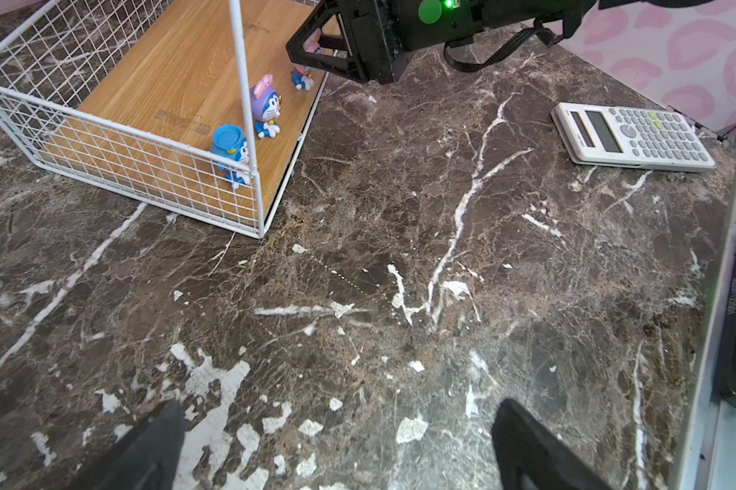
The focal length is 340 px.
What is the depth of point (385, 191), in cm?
32.1
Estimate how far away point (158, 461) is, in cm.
8.0
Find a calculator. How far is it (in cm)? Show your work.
Position in the image: (617, 136)
Endpoints: (558, 132), (701, 143)
Span in the image = √((701 - 558)² + (143 - 132)²) = 143 px
True span ≈ 17.1 cm
Distance = focal length · true span / span in the image = 340 · 17.1 / 143 = 40.7 cm
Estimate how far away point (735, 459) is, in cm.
25.1
